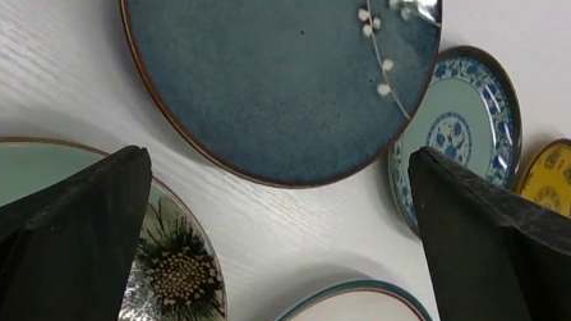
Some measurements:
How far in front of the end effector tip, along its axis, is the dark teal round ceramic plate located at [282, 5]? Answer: 139 mm.
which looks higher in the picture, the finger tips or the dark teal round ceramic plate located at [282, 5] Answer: The dark teal round ceramic plate located at [282, 5].
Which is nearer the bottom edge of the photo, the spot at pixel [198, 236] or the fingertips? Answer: The spot at pixel [198, 236].
